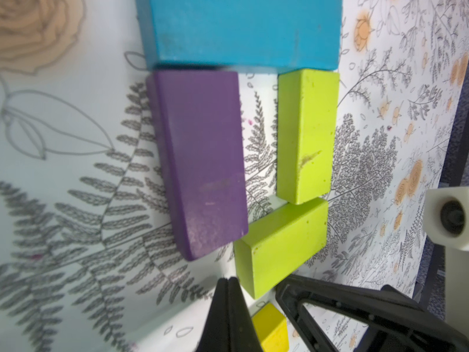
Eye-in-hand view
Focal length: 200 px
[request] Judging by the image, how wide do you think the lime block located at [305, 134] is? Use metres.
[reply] 0.031
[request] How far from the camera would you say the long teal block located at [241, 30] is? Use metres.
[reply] 0.065
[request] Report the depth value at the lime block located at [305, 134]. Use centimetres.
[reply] 9.3
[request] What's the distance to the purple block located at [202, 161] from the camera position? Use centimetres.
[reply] 6.6
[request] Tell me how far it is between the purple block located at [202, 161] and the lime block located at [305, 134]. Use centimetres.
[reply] 5.5
